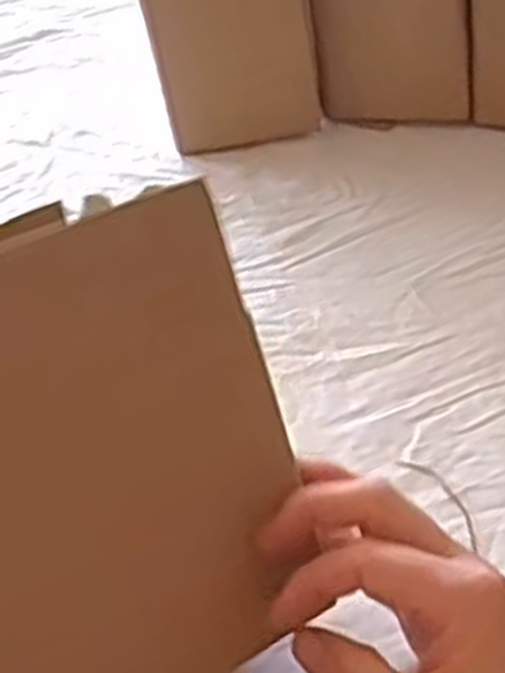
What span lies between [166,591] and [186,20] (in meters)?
0.44

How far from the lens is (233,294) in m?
0.40

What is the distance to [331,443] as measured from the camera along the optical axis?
1.849ft

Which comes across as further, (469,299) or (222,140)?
(222,140)

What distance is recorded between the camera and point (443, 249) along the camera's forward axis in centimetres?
67.5

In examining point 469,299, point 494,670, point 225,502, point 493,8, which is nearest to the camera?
point 494,670

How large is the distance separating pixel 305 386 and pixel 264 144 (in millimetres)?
254

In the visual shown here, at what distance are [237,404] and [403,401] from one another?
19.6cm

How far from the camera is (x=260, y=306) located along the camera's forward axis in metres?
0.65

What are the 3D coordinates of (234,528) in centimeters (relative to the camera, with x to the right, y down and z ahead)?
(-0.7, 7.3, 41.2)

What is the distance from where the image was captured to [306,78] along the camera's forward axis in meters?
0.75

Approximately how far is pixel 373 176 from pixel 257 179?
0.269 ft

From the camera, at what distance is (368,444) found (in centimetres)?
55.9

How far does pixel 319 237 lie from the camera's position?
69.8 centimetres

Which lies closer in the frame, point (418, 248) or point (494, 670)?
point (494, 670)

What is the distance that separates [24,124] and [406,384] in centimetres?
41.6

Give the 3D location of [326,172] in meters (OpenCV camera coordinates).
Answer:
(0.053, -0.117, 0.752)

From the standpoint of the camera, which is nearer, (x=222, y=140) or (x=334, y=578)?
(x=334, y=578)

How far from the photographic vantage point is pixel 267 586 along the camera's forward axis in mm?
415

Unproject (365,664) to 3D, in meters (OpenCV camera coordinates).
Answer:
(0.040, 0.116, 0.383)

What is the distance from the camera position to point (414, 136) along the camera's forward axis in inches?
30.48

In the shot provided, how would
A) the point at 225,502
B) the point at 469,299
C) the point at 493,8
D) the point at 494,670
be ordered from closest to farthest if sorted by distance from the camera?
the point at 494,670 → the point at 225,502 → the point at 469,299 → the point at 493,8

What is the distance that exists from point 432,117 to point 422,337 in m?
0.23
